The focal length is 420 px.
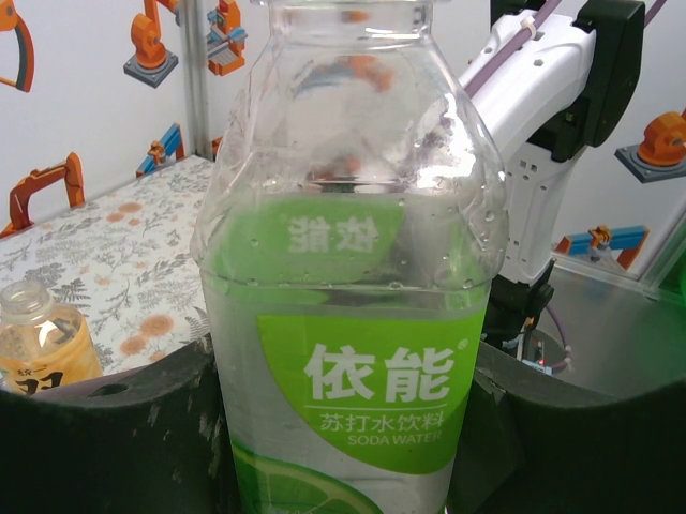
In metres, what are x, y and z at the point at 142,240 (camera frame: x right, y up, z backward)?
(-0.334, 0.030, -0.709)

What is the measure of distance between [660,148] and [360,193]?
32.01 inches

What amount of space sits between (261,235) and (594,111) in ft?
1.03

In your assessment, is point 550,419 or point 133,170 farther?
point 133,170

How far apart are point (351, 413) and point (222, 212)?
0.05m

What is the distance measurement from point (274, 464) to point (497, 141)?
218 mm

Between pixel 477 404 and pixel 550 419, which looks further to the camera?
pixel 477 404

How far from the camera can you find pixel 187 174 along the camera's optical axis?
928 millimetres

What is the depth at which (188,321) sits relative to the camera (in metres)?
0.57

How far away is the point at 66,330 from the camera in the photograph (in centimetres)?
31.2

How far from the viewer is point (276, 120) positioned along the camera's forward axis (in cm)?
7.8

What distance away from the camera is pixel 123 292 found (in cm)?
59.9

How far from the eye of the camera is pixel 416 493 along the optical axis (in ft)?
0.32

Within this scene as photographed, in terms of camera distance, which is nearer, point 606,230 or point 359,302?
point 359,302

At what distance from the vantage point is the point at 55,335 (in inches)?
12.03

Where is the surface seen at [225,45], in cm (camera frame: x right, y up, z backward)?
(-24.8, 46.5, -91.1)

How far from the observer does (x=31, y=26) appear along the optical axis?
644 millimetres
